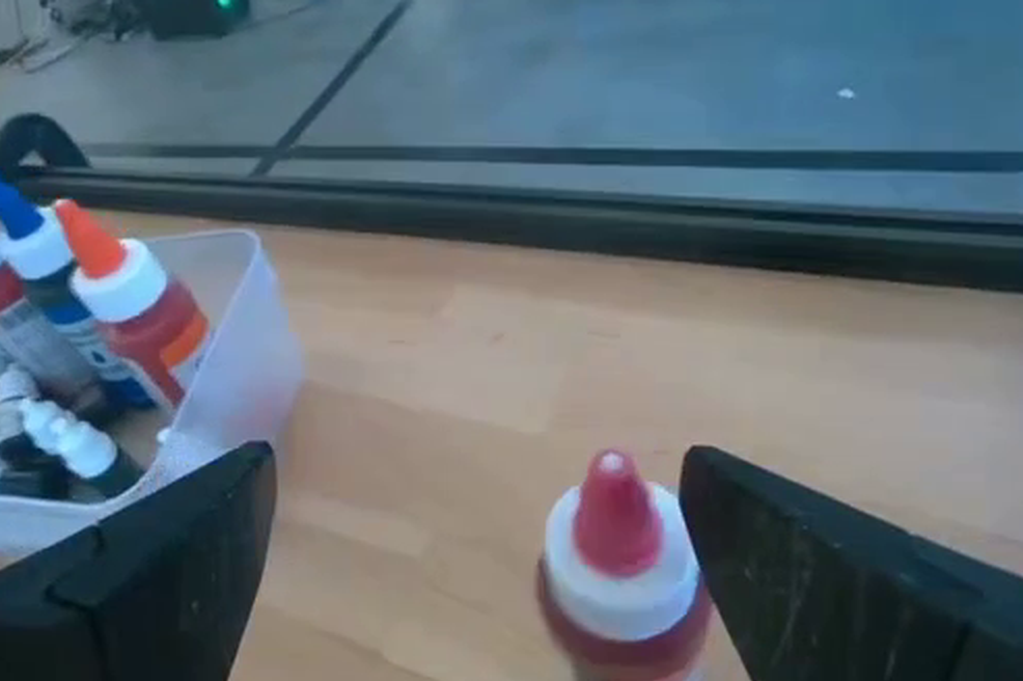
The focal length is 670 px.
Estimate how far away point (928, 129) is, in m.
1.542
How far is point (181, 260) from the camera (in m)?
0.287
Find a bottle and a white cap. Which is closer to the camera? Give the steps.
Bottle: at (36, 250), depth ≈ 25.6 cm
White cap: at (119, 293), depth ≈ 22.2 cm
Depths: 22.2 < 25.6
Closer: white cap
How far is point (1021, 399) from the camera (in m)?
0.215
